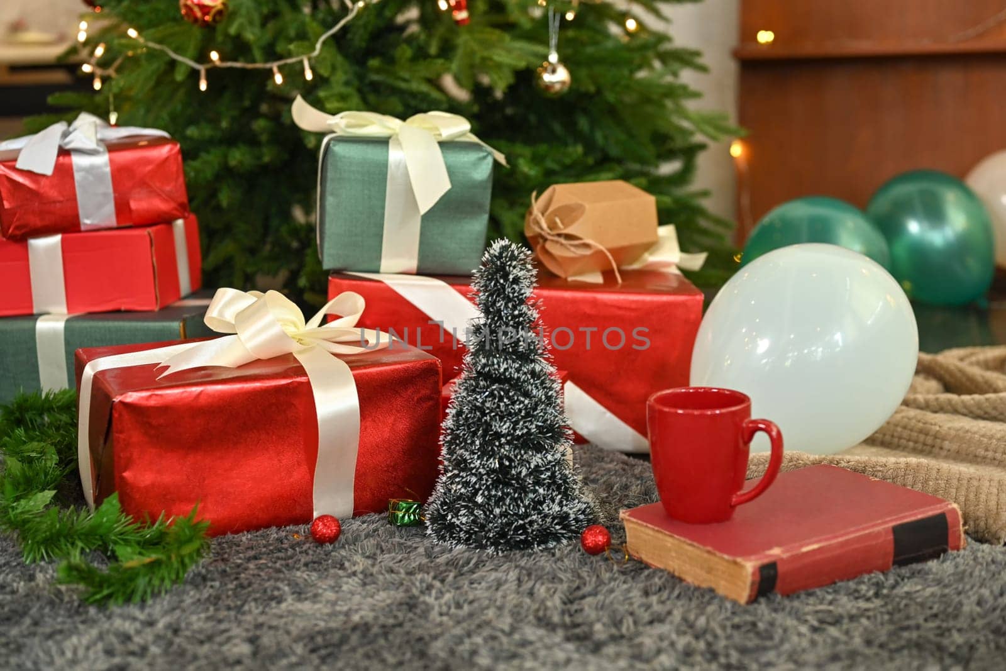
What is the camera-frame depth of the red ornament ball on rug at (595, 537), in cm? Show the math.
Edges: (580, 540), (611, 540)
Real span across the view ≈ 2.9 cm
Apparent span = 611 − 580 = 31 px
Focal length ≈ 970 px
Depth = focal length × real span / apparent span = 970 × 2.9 / 31 = 90.7 cm
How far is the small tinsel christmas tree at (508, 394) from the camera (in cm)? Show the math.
Edges: (491, 245), (563, 543)
Real span across the view ≈ 28.8 cm
Apparent span = √((563 − 491)² + (543 − 245)²) = 307 px
Depth = focal length × real span / apparent span = 970 × 28.8 / 307 = 91.0 cm
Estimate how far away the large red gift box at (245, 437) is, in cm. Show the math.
Edges: (88, 457), (440, 420)
Real span across the view ≈ 34.2 cm
Apparent span = √((440 − 88)² + (457 − 420)²) = 354 px
Depth = focal length × real span / apparent span = 970 × 34.2 / 354 = 93.7 cm
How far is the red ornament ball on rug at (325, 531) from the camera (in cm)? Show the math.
Edges: (310, 529), (341, 529)
Real span across the view ≈ 3.0 cm
Apparent span = 341 − 310 = 31 px
Depth = focal length × real span / apparent span = 970 × 3.0 / 31 = 93.9 cm
